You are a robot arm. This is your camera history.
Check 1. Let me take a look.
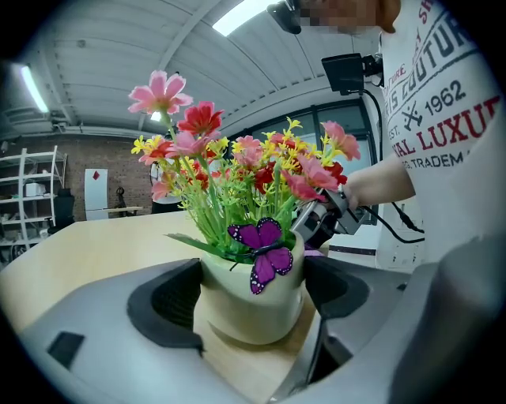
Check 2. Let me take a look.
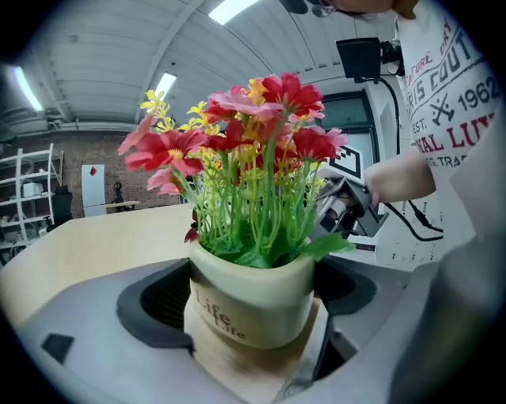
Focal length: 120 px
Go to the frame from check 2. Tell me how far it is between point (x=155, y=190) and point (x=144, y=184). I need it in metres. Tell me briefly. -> Just about 0.373 m.
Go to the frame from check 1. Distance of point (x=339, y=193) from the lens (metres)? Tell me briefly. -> Around 0.175 m.
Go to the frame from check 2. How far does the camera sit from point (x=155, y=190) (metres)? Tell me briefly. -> Maybe 2.959 m.
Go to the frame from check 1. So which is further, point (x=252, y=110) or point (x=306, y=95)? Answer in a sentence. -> That would be point (x=252, y=110).
